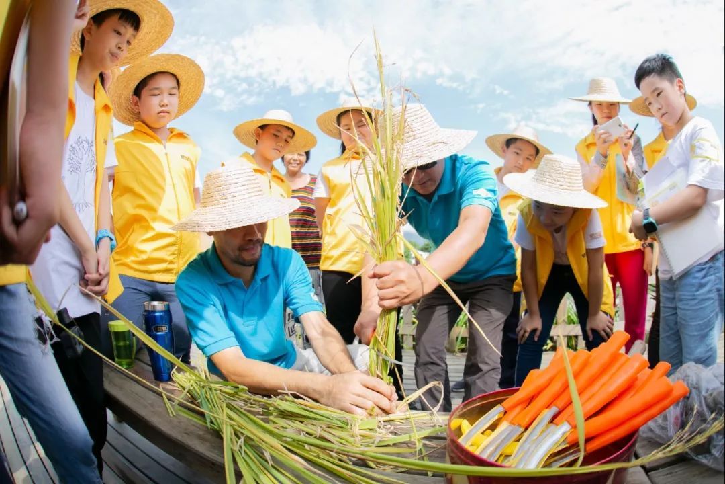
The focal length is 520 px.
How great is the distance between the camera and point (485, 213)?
75.2 inches

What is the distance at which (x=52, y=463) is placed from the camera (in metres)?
0.87

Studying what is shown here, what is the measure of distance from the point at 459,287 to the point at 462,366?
9.31 feet

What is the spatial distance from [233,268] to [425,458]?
1153mm

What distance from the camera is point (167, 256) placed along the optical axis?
90.4 inches

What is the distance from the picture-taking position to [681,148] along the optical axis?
0.89m

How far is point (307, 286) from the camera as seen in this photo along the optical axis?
2.08m

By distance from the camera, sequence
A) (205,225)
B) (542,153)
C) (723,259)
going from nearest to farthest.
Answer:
(723,259)
(205,225)
(542,153)

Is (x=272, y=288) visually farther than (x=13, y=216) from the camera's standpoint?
Yes

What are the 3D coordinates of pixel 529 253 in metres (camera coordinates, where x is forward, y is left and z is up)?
(2.73, -0.88, -0.06)

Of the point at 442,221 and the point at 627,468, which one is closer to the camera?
the point at 627,468

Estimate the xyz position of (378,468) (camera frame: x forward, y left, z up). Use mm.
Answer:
(1079, -33, -469)

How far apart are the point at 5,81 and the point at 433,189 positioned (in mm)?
1795

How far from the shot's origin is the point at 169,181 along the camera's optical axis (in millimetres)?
2270

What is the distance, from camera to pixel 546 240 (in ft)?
8.69

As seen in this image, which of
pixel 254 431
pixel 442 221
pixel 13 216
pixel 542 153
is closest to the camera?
pixel 13 216

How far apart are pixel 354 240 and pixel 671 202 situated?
221 centimetres

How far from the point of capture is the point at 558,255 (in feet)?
8.80

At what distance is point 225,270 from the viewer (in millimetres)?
2008

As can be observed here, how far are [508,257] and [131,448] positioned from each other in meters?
1.86

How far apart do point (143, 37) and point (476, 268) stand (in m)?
1.69

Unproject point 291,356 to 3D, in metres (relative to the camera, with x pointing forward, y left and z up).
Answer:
(2.10, 0.29, -0.46)

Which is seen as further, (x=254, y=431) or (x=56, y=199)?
(x=254, y=431)
